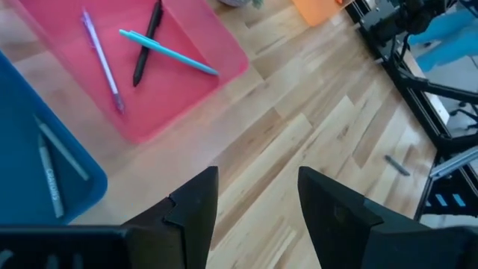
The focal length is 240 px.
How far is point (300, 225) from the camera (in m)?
0.391
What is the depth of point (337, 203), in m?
0.074
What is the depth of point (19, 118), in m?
0.250
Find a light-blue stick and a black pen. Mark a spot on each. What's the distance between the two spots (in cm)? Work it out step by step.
Light-blue stick: at (135, 36), depth ≈ 31.2 cm
Black pen: at (157, 15), depth ≈ 34.7 cm
Difference across the image ≈ 4.9 cm
Depth difference = 34.7 − 31.2 = 3.5 cm
Total distance = √(difference across the image² + depth difference²) = √(4.9² + 3.5²) = 6.0 cm
